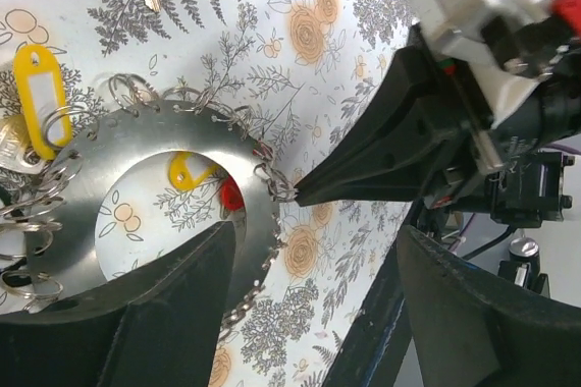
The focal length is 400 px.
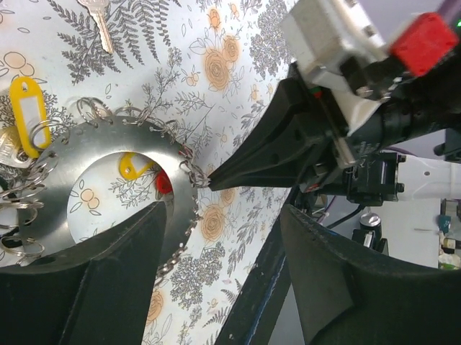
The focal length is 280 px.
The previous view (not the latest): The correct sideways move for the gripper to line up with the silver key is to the left.
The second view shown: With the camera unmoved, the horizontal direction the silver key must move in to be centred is right.
